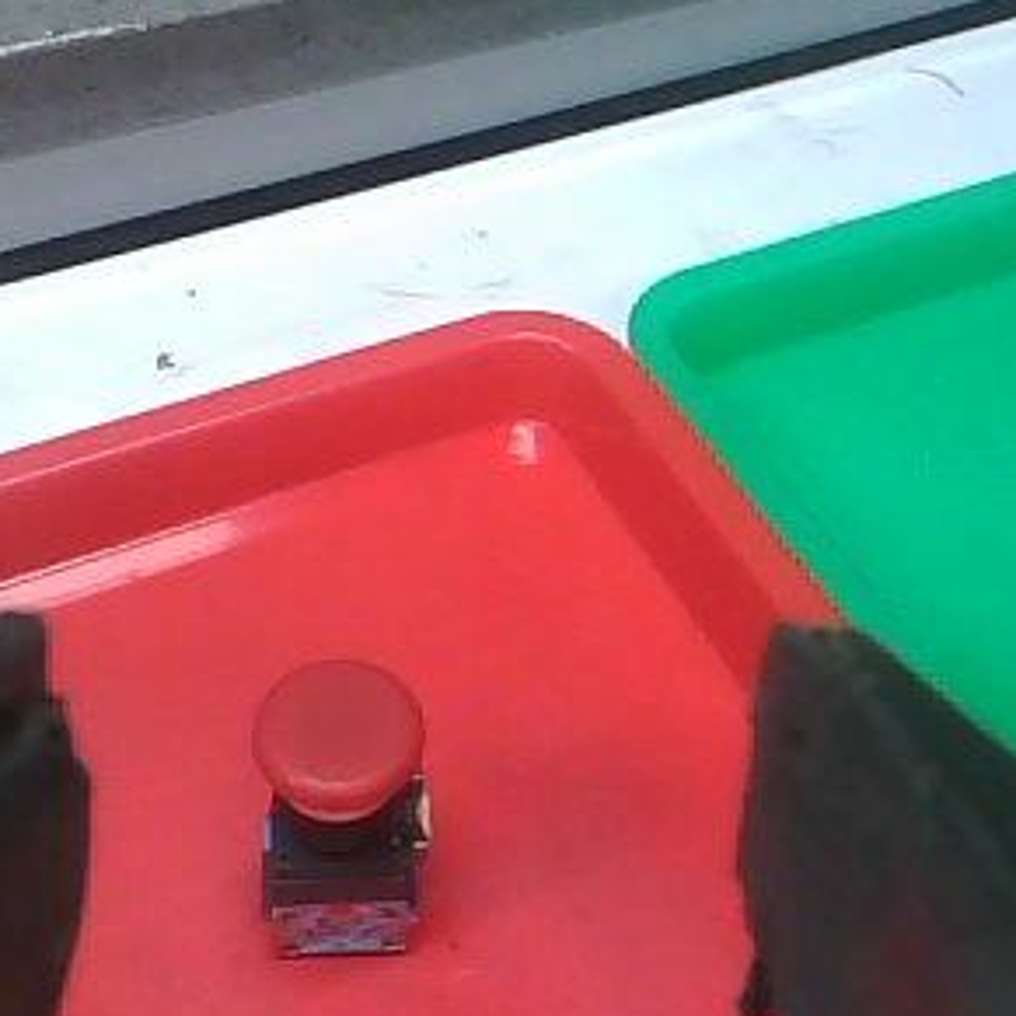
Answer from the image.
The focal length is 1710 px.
width across the red button @ (336, 727): 3.6 cm
sensor-to-red button @ (336, 727) distance: 37.8 cm
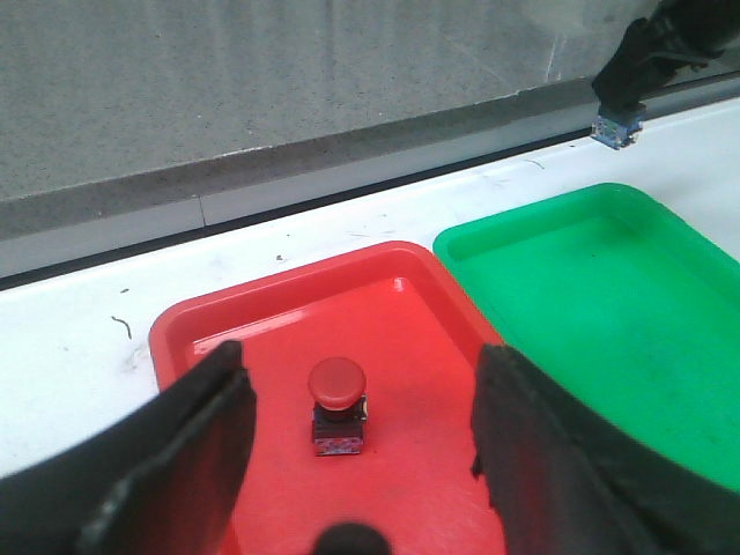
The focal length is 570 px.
sensor-to-green tray @ (592, 278) distance: 56.2 cm
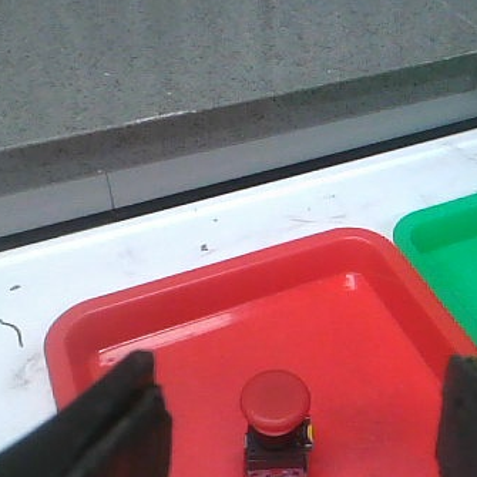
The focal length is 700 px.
sensor-to-red button @ (275, 395) distance: 37.9 cm
